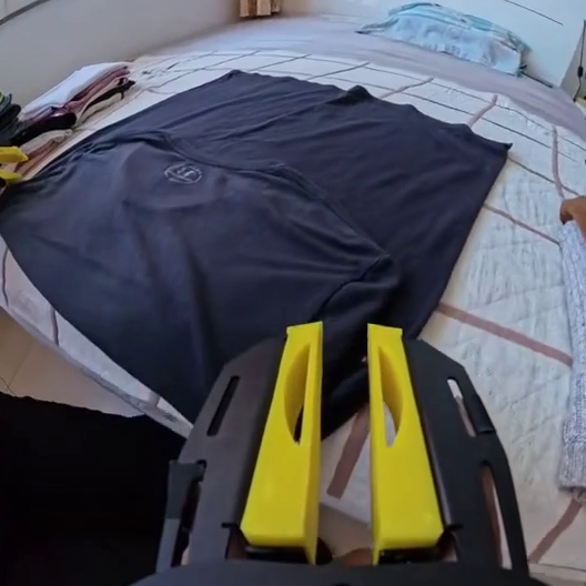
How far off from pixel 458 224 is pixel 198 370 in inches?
10.83

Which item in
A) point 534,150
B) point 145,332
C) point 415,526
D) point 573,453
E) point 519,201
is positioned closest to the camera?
point 415,526

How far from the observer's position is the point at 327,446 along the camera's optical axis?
0.193m

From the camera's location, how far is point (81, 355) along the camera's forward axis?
30.0 cm

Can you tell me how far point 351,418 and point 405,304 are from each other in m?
0.096

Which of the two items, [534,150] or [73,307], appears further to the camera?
[534,150]

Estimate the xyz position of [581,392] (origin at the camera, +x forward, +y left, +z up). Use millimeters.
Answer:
(149, -203, -59)

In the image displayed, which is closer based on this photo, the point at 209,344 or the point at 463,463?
the point at 463,463

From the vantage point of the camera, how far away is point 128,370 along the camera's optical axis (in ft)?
0.766

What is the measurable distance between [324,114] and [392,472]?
0.514 metres

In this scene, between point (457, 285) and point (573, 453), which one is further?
point (457, 285)

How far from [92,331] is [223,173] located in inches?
8.24

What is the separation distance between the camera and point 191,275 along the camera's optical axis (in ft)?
0.821

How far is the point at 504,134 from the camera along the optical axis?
1.583 ft

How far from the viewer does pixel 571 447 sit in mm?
135

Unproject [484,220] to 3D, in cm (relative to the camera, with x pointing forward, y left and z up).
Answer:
(30.3, -20.5, 9.1)

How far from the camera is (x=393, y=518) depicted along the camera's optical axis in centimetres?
5.0

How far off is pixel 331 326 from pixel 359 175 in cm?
20.6

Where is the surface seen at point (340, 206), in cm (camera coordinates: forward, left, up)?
(28.8, -4.2, 8.1)

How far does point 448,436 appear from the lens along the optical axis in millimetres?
66

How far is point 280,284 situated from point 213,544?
0.196 m

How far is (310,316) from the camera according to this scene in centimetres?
21.8

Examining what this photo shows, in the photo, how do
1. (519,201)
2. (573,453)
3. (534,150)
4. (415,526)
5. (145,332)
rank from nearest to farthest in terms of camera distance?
(415,526), (573,453), (145,332), (519,201), (534,150)
